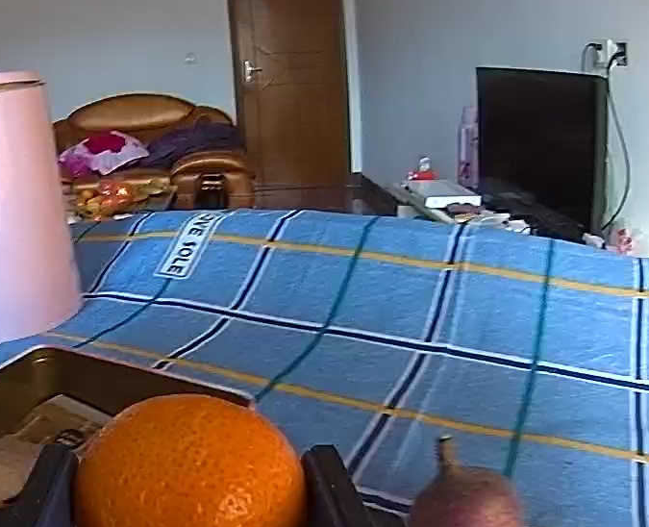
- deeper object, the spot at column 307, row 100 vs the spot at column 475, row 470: The spot at column 307, row 100
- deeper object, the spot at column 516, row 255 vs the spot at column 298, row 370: The spot at column 516, row 255
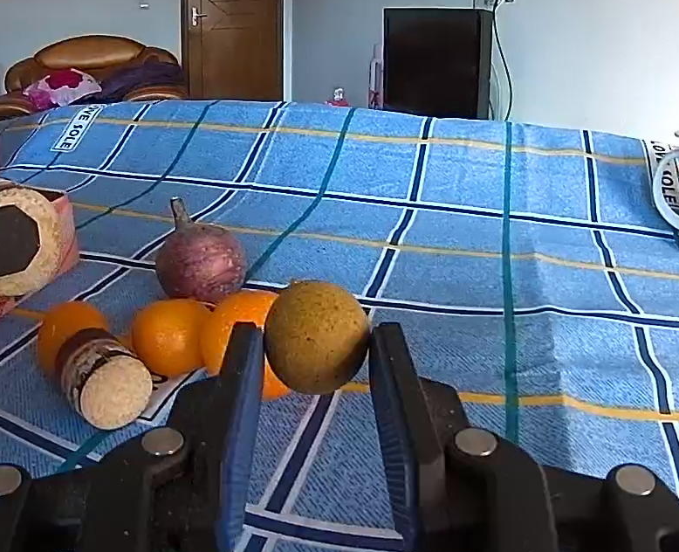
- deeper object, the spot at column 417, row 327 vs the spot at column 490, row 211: The spot at column 490, row 211
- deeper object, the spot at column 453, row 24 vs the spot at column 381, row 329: The spot at column 453, row 24
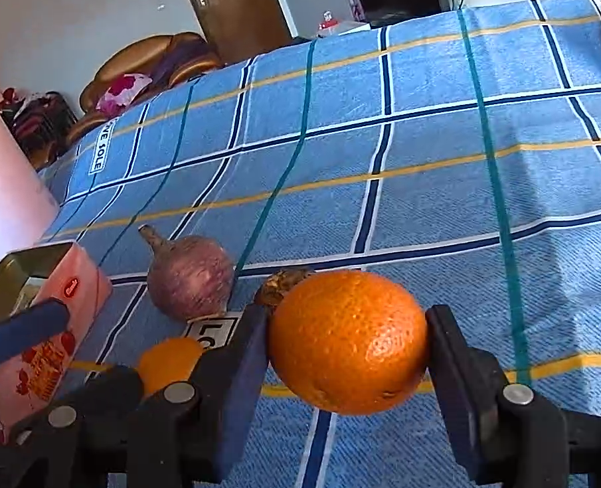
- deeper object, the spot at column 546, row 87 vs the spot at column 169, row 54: The spot at column 169, row 54
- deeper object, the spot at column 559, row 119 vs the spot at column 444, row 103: The spot at column 444, row 103
